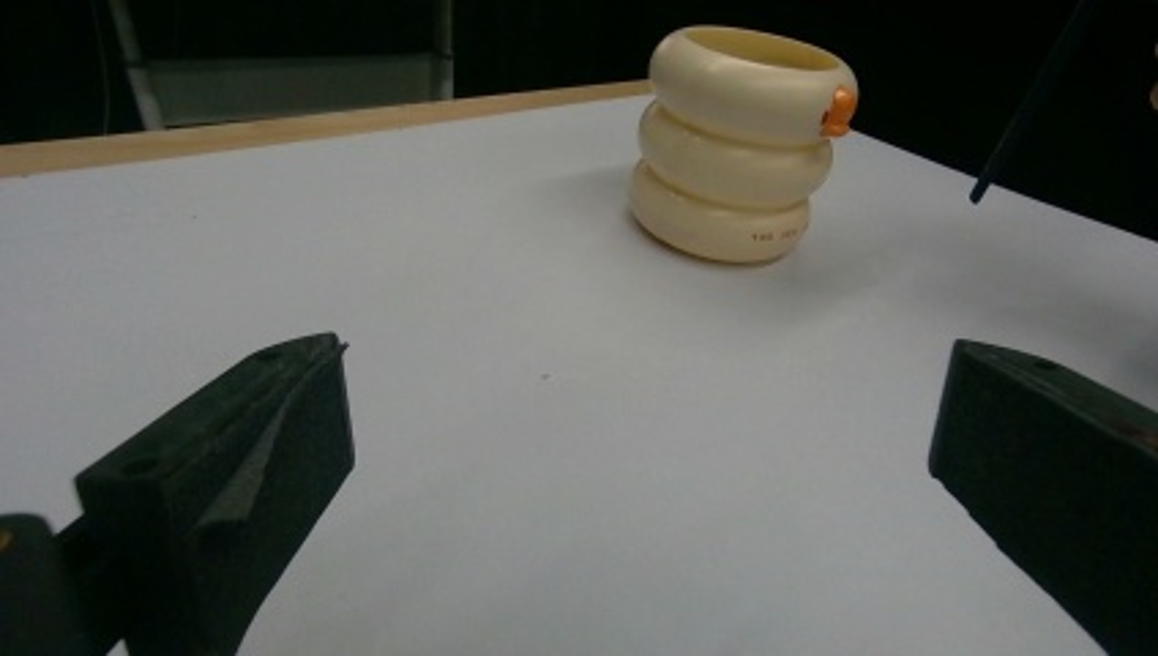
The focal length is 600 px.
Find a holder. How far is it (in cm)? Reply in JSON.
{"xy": [738, 146], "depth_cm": 28.1}
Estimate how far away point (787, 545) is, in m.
0.185
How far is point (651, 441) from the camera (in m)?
0.211
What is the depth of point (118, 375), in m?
0.202
